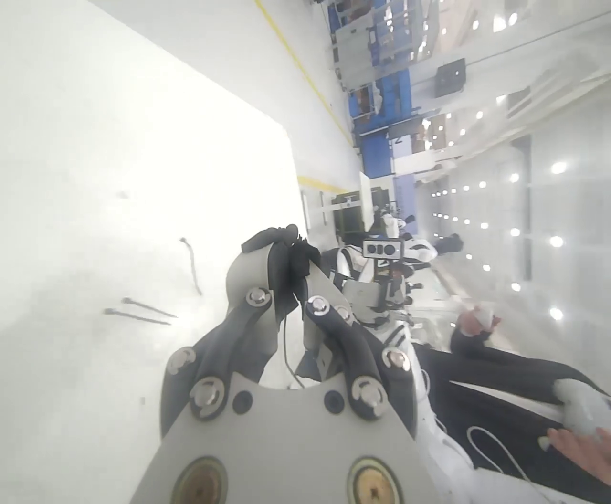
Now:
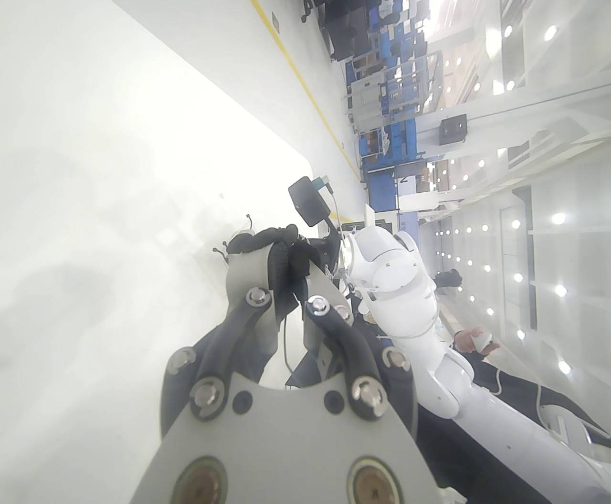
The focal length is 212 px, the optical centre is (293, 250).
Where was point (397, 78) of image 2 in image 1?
[387, 20]
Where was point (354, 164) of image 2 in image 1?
[345, 127]
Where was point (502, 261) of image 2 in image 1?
[499, 217]
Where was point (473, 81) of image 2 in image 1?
[471, 18]
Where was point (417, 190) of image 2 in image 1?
[412, 150]
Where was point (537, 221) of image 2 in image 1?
[535, 173]
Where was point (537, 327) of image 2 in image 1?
[532, 278]
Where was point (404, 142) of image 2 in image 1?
[398, 97]
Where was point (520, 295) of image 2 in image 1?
[515, 248]
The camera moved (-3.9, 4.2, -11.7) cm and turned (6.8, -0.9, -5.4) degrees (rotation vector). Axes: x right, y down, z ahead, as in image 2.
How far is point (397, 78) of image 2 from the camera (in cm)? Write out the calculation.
Match in image 1: (387, 20)
Lens distortion: small
Without the rotation = (387, 20) rotated by (-6.8, 0.9, 5.4) degrees = (399, 76)
Parallax in x = 399 - 397 = 2 px, too small to triangulate
Estimated depth ≈ 421.6 cm
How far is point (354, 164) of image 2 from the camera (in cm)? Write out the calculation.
Match in image 1: (345, 127)
Lens distortion: small
Without the rotation = (345, 127) rotated by (-6.8, 0.9, 5.4) degrees = (355, 163)
Parallax in x = 355 - 354 = 1 px, too small to triangulate
Estimated depth ≈ 505.0 cm
